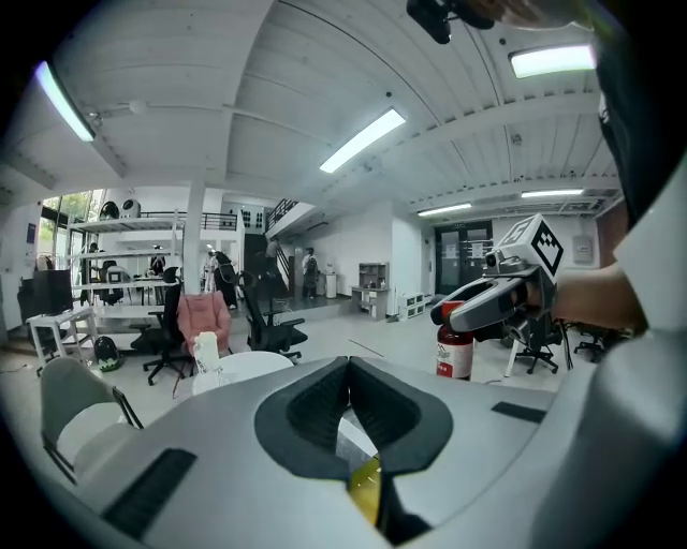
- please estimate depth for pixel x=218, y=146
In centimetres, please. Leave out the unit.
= 151
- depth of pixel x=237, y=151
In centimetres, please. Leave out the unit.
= 174
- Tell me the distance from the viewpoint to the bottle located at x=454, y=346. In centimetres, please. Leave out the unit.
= 17
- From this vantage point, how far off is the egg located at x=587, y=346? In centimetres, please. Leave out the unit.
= No egg visible.
